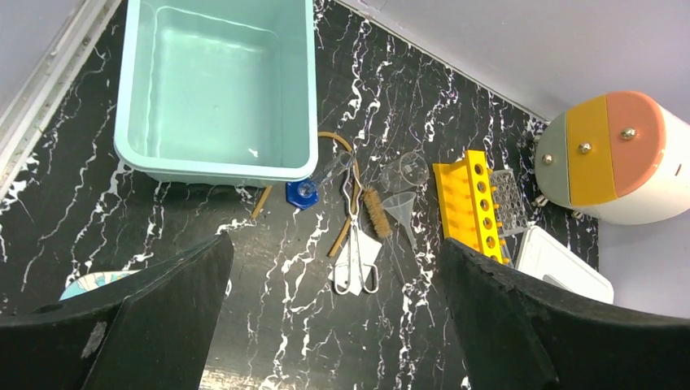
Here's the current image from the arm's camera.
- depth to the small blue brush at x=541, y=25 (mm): no small blue brush visible
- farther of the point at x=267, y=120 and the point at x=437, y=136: point at x=437, y=136
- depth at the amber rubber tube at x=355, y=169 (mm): 609
